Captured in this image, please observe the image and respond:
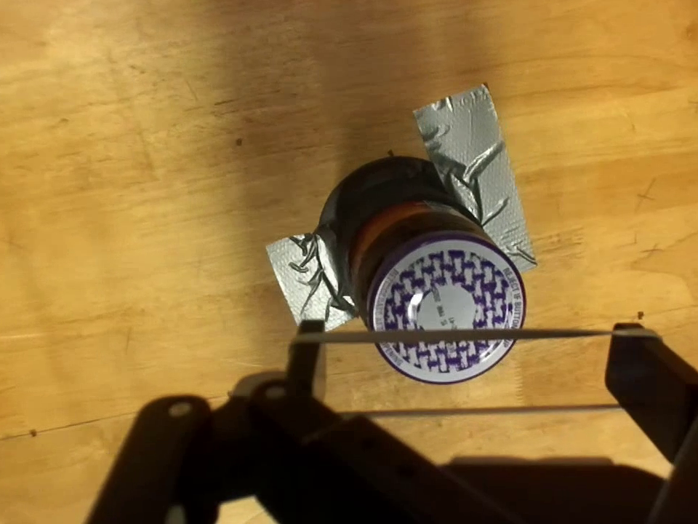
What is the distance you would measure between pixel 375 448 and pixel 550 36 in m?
0.312

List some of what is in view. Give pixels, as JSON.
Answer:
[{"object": "rubber band", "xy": [446, 336]}]

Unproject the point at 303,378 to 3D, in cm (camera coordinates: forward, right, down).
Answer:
(12.5, -1.1, 2.7)

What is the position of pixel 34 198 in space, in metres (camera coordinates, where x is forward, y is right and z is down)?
(0.331, -0.191, -0.039)

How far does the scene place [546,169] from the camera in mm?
346

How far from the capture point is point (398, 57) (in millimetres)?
322

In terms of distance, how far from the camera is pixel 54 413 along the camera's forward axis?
368mm

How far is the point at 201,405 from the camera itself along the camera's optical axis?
11.1 centimetres

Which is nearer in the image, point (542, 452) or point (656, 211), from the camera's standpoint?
point (656, 211)

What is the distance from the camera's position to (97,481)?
1.257 ft

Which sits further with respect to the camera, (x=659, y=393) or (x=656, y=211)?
(x=656, y=211)

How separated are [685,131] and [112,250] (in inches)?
14.92

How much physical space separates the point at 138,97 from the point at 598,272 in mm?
320

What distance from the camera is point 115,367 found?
0.363 metres

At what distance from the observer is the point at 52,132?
32.2cm

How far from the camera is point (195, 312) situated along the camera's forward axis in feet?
1.169

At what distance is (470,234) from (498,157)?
15.0cm

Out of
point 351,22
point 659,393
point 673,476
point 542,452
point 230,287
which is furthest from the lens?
point 542,452
